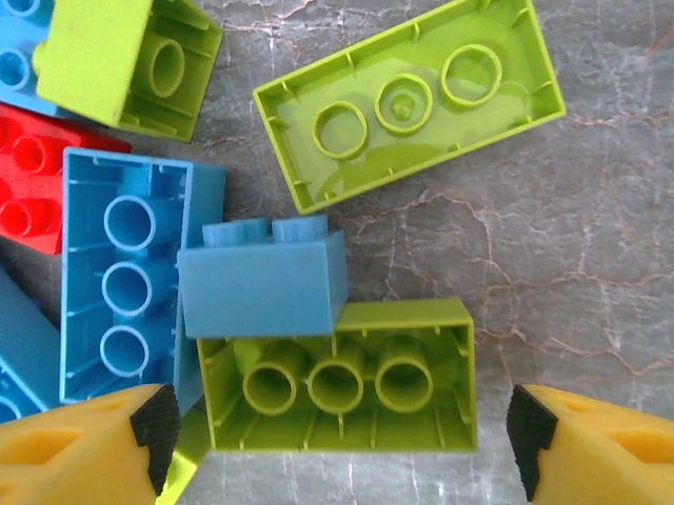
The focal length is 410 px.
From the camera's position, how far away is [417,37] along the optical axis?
93mm

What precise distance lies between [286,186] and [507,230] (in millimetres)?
60

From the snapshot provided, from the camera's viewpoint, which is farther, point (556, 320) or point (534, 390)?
point (556, 320)

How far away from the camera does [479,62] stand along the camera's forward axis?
0.310ft

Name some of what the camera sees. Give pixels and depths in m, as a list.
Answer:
- yellow-green brick [337,389]: 0.102 m

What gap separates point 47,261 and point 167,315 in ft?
0.15

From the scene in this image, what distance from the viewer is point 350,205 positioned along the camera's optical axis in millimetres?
111

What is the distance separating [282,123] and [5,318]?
0.304ft

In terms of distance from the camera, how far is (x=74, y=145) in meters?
0.10

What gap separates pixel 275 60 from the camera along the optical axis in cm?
10.8

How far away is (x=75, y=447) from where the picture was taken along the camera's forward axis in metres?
0.06

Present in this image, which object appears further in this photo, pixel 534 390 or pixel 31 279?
pixel 31 279

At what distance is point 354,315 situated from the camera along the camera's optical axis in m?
0.10

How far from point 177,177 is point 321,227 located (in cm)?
4.3

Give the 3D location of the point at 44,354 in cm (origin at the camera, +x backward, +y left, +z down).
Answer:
(-11.3, 8.2, 2.9)

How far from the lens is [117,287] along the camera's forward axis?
100mm

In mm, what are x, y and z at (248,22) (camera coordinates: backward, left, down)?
(-108, 25, -60)
